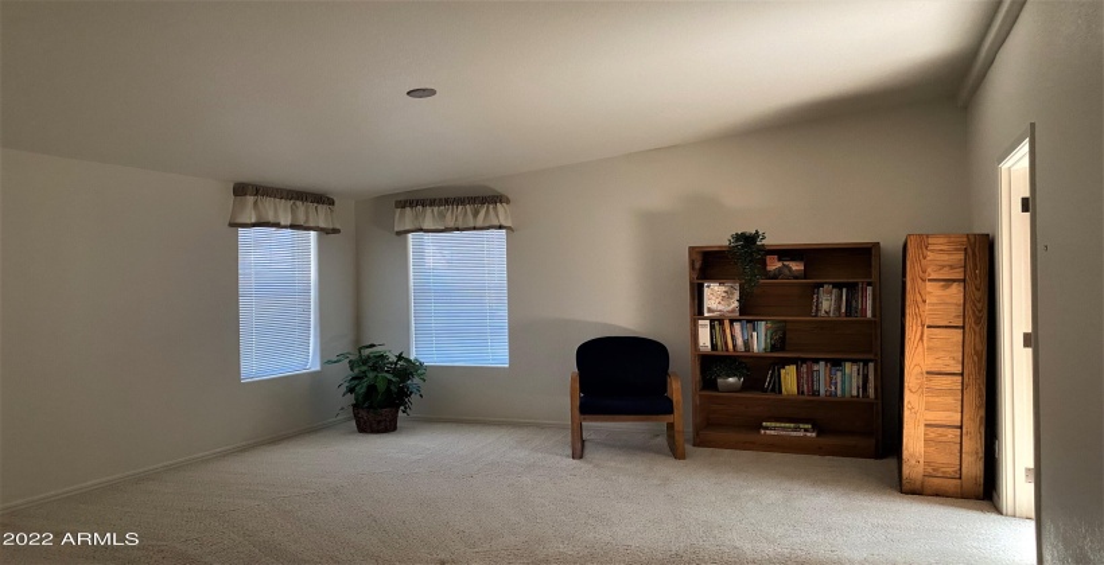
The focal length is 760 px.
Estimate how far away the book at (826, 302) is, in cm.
531.6
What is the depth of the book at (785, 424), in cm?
546.3
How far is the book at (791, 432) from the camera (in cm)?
536.3
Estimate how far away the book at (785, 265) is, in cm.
540.2
